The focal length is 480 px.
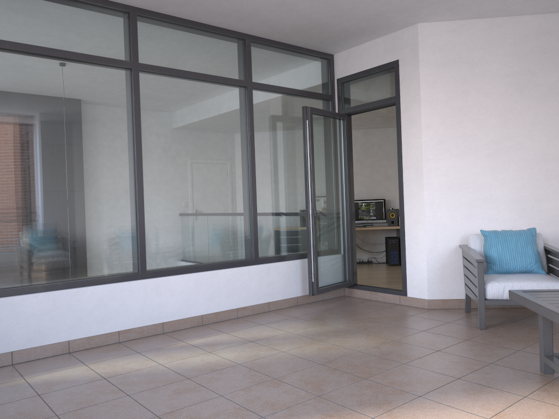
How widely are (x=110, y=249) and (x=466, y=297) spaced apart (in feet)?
10.9

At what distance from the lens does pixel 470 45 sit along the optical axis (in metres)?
4.85

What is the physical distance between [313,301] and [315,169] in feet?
4.90

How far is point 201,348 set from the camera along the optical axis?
3.80 meters

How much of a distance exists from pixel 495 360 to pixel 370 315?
5.11 feet

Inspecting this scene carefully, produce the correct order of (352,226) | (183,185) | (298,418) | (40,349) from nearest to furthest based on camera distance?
1. (298,418)
2. (40,349)
3. (183,185)
4. (352,226)

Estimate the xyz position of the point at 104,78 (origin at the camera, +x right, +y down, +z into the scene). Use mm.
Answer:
(-1482, -1112, 4101)

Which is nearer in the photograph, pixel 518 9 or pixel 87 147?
pixel 87 147

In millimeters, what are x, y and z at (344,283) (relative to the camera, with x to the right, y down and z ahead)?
(746, 846, 5538)

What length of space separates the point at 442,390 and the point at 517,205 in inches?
107

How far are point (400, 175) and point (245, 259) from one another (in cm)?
186

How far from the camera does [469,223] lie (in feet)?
15.9

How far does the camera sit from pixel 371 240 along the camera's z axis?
974 cm

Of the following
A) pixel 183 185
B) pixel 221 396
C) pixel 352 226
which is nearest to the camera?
pixel 221 396

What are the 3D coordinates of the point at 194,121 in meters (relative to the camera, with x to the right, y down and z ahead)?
(-0.81, -0.84, 4.64)

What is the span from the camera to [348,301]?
5.43m

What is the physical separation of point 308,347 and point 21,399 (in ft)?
6.42

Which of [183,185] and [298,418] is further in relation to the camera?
[183,185]

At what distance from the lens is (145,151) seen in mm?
4316

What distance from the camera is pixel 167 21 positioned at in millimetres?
4455

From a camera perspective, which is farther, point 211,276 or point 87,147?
point 211,276

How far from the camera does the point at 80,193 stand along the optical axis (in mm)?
3958

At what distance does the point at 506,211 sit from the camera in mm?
4823
